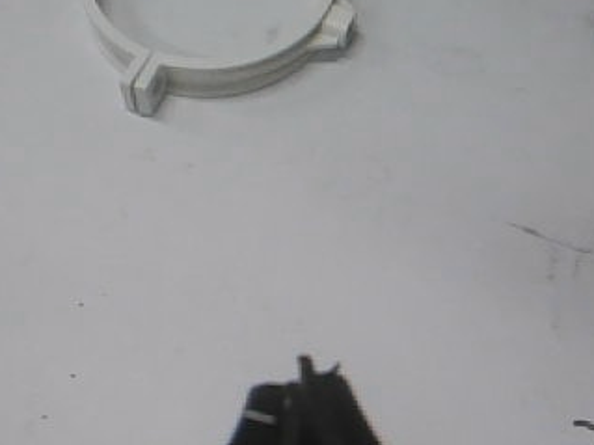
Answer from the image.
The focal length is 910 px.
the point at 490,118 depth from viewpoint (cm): 41.4
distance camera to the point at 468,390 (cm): 35.1
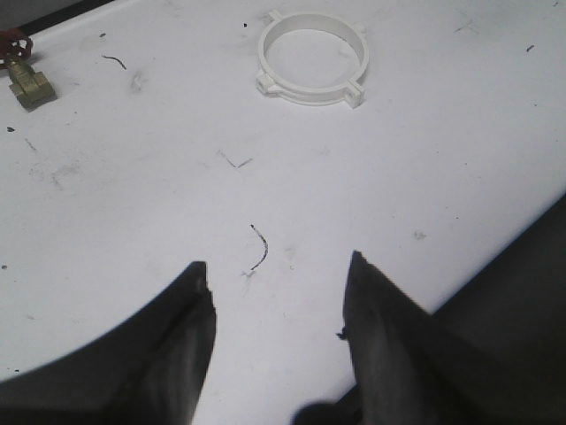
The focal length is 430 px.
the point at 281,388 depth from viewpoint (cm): 32.3
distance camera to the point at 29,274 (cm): 35.7
